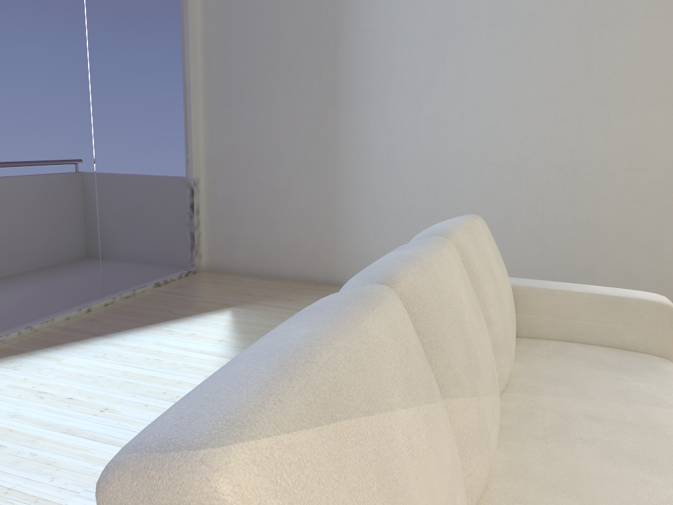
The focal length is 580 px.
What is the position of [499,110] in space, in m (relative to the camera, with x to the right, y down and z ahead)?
(1.07, -0.94, 3.84)

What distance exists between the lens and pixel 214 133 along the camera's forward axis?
4.62m

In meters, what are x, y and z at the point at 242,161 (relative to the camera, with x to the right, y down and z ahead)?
(-0.73, -0.71, 4.57)

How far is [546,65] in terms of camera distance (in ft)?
12.1

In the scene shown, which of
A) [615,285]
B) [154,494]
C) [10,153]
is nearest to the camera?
[154,494]

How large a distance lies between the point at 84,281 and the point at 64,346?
675mm

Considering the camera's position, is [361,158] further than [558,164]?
Yes

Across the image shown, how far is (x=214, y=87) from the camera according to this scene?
179 inches

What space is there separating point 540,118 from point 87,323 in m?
3.08

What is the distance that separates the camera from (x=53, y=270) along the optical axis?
11.2ft

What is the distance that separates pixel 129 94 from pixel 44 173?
0.89 meters

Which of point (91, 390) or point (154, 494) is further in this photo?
point (91, 390)

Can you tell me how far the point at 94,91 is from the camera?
142 inches

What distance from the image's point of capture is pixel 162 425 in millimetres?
591

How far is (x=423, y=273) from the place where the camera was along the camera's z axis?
3.90ft

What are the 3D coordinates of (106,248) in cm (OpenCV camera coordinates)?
(-151, -2, 381)

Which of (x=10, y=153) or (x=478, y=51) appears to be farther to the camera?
(x=478, y=51)

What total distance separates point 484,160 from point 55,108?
2.68 meters

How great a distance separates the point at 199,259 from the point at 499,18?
287cm

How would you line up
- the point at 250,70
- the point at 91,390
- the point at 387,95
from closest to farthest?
the point at 91,390 < the point at 387,95 < the point at 250,70

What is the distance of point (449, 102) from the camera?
3.94 m

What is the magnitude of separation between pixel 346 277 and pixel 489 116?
1.55 meters

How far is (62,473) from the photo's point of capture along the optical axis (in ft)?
6.32
